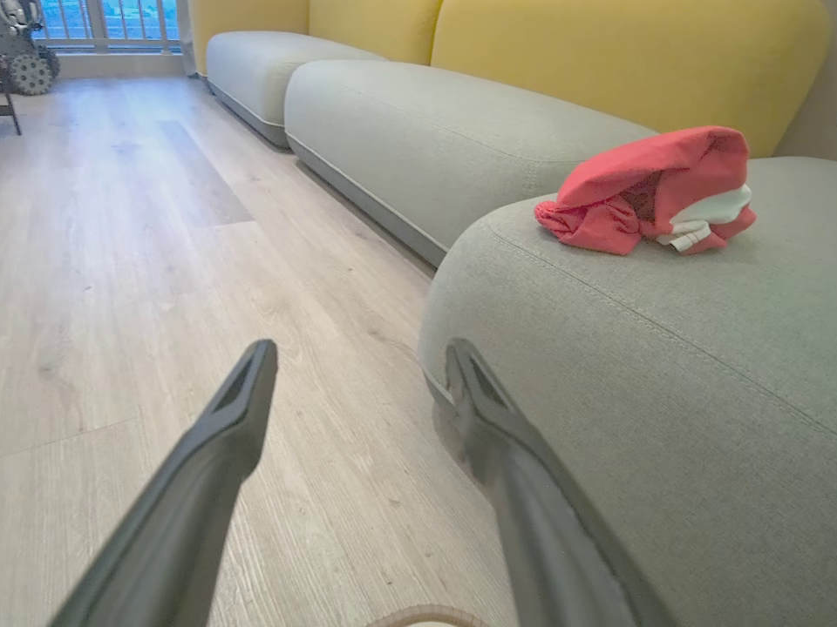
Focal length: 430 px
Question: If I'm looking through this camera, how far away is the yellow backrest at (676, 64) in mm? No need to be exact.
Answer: 958

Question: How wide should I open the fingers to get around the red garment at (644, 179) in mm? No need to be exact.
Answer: 94

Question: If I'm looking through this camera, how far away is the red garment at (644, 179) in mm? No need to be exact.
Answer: 391

